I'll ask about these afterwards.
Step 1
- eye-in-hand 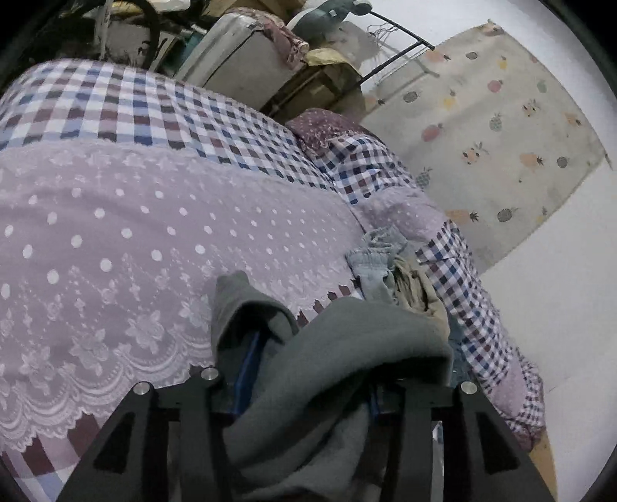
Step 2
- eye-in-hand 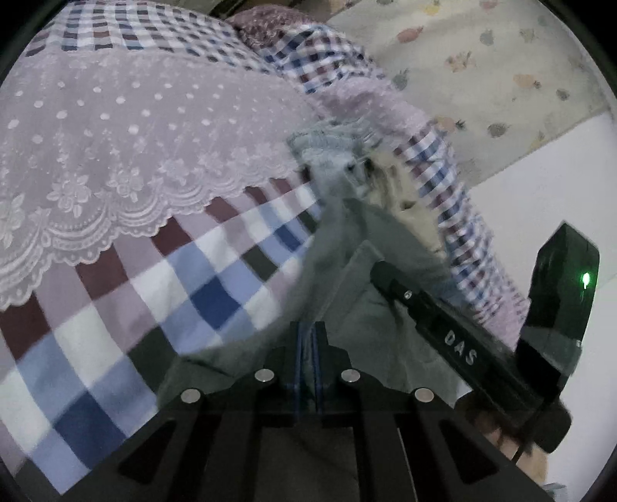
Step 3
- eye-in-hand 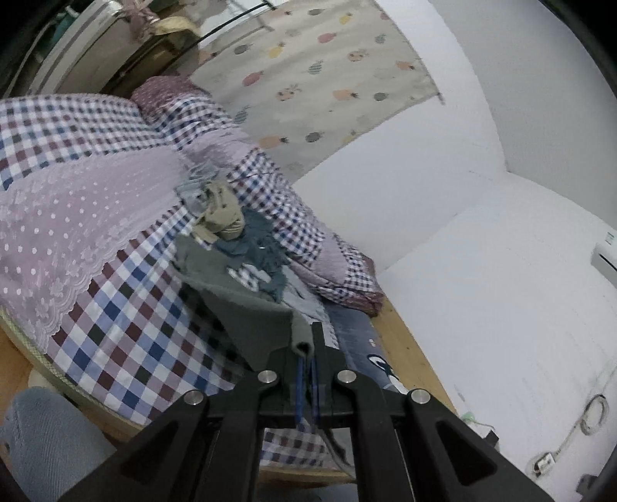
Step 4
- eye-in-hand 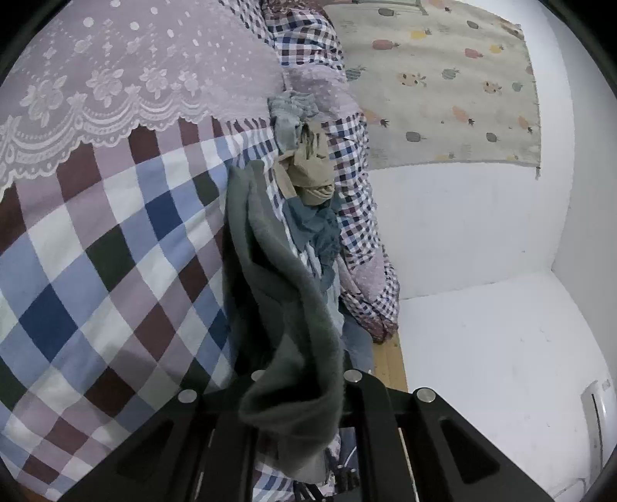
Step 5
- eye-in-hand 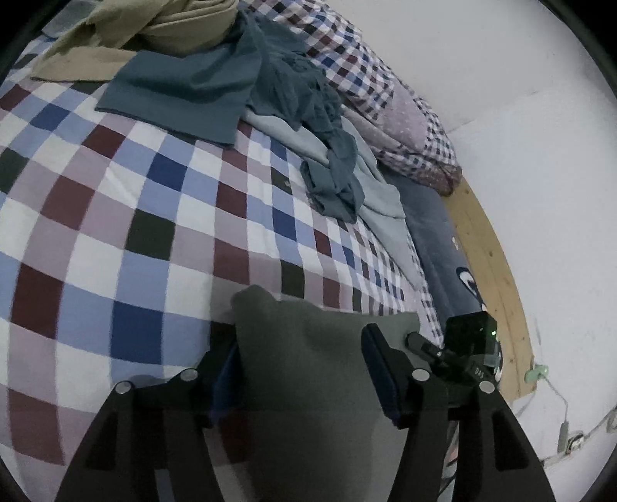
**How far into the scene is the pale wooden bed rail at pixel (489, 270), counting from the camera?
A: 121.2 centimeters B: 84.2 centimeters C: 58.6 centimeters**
B

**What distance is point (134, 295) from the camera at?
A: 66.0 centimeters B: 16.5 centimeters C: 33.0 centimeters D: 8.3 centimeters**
D

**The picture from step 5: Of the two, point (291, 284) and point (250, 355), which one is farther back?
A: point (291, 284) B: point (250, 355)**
A

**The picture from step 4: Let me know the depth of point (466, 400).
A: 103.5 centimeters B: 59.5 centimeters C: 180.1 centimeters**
A

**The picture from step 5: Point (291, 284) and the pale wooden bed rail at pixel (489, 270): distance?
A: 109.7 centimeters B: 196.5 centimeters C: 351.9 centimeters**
A

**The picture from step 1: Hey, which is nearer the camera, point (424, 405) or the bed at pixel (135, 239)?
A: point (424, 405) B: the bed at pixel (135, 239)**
A

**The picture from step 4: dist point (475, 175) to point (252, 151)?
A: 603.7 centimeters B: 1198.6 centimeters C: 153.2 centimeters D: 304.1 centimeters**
C

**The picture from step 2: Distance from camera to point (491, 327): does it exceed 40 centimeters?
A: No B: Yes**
B

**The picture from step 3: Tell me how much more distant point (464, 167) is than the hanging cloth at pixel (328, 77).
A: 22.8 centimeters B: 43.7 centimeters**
B

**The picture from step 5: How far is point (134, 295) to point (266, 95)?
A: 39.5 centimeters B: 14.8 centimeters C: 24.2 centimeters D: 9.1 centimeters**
C

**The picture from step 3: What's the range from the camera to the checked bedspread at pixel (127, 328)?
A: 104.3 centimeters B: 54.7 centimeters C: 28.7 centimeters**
C

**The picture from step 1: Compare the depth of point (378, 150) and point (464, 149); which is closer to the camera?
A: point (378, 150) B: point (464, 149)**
A

